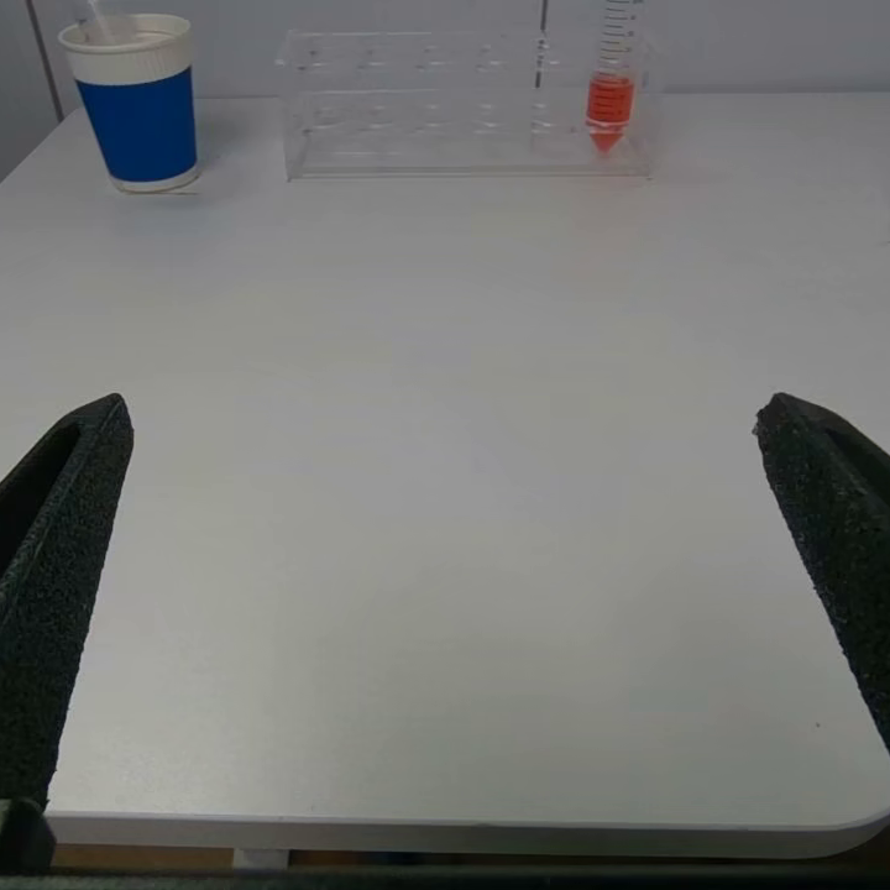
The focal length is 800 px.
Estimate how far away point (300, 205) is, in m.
0.493
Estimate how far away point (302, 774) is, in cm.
21.9
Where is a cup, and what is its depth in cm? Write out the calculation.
Position in the image: (130, 51)
Endpoints: (84, 105), (192, 99)
Span in pixels = √((192 - 84)² + (105 - 99)²) = 108 px
True span ≈ 6.5 cm
Distance = focal length × true span / span in pixels = 800 × 6.5 / 108 = 48.1 cm
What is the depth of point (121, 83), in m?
0.473
